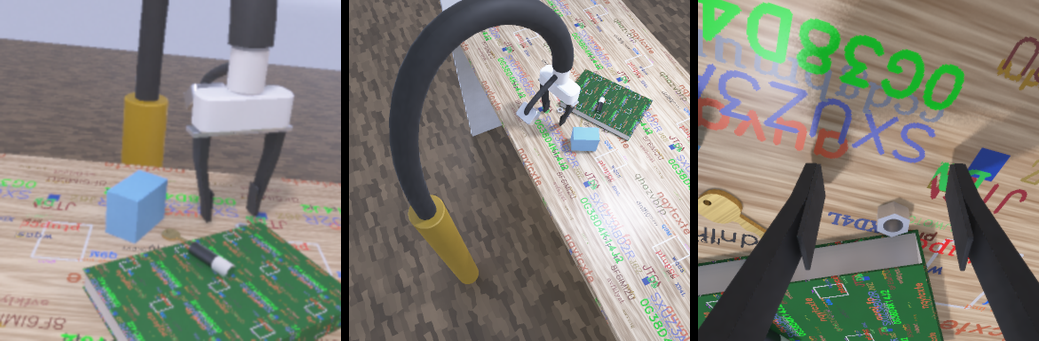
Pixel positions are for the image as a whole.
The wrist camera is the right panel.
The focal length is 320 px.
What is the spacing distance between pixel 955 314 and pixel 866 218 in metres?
0.129

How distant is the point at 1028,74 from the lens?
12.0 cm

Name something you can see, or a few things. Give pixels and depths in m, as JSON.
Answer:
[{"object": "nut", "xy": [893, 213], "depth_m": 0.161}, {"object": "key", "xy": [725, 210], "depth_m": 0.167}, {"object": "book", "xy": [821, 312], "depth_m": 0.197}]

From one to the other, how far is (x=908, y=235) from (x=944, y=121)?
7.5 cm

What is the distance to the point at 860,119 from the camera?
0.134 m

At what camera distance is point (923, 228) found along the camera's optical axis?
0.181 m

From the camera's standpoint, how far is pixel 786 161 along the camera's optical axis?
5.89 inches

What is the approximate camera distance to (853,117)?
134 mm

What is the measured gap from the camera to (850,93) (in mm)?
126

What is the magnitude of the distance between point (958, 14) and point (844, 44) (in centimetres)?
4.1

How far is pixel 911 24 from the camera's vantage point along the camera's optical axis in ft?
0.356

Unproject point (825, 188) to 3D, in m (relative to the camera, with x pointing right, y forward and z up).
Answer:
(-0.021, 0.161, -0.009)

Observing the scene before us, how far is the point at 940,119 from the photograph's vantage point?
13.4 centimetres

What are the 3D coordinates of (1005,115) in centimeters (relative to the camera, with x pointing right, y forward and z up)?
(5.8, 13.2, 2.3)
